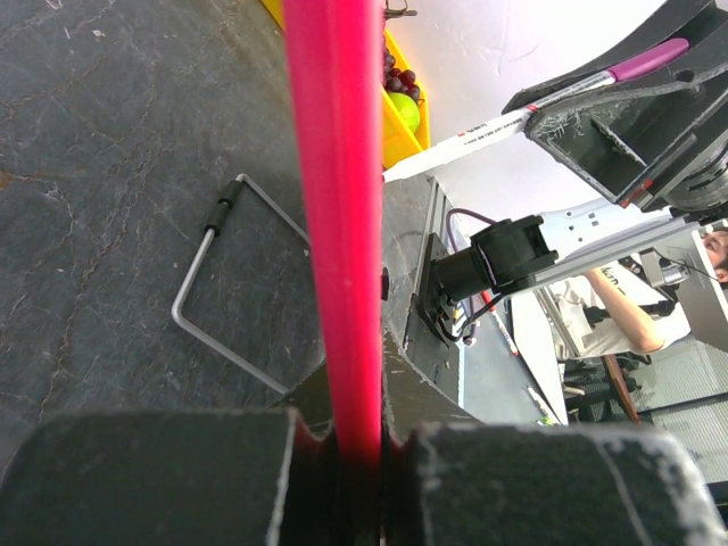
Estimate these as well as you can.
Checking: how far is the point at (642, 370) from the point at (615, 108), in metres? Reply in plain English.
The point at (615, 108) lies at a distance from the point at (642, 370) of about 4.846 meters.
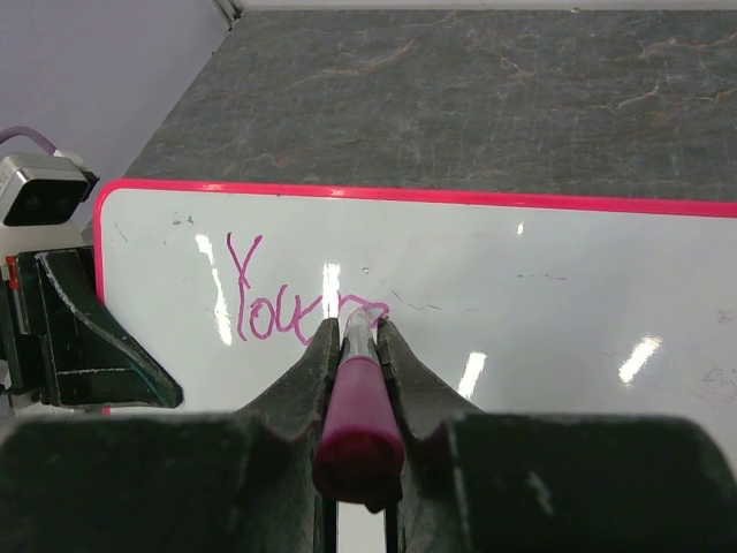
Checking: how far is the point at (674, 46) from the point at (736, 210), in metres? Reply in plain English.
The point at (736, 210) lies at a distance from the point at (674, 46) of about 0.358 meters.
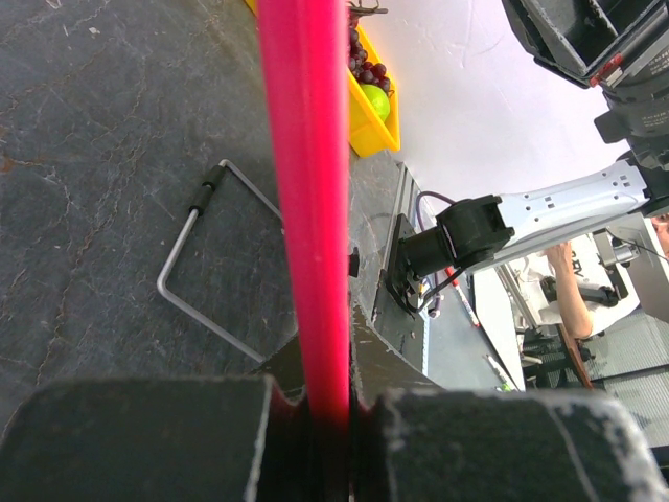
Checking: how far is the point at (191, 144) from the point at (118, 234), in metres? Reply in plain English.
The point at (118, 234) lies at a distance from the point at (191, 144) of about 0.110 meters.
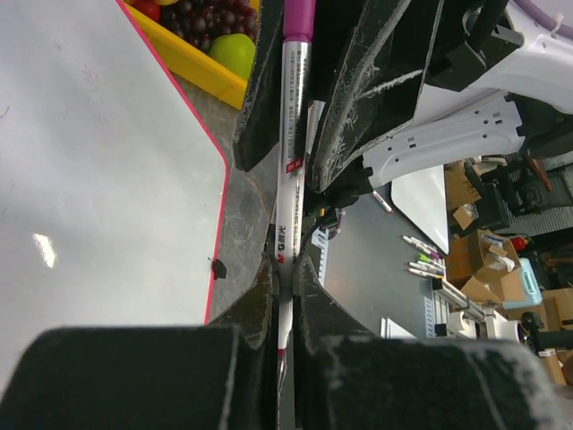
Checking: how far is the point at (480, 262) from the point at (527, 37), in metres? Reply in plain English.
The point at (527, 37) lies at a distance from the point at (480, 262) of about 2.342 meters.
